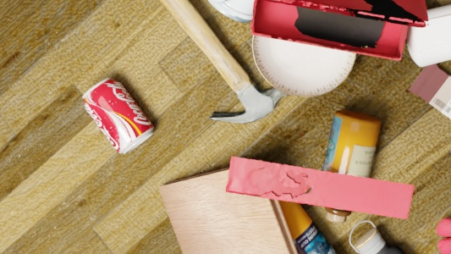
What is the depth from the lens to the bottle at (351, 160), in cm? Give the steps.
Opposite edges: (359, 112), (334, 222)
Actual span across the line of sight ~ 16.0 cm
Span in pixels = sqrt((359 - 334)**2 + (222 - 112)**2) = 113 px
Focal length ~ 780 px
Distance from the camera = focal length * actual span / span in pixels = 780 * 16.0 / 113 = 110.4 cm
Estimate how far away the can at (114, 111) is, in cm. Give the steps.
Opposite edges: (94, 85), (139, 145)
Actual span across the line of sight ~ 11.2 cm
Span in pixels = sqrt((139 - 94)**2 + (145 - 85)**2) = 75 px
Distance from the camera = focal length * actual span / span in pixels = 780 * 11.2 / 75 = 116.5 cm
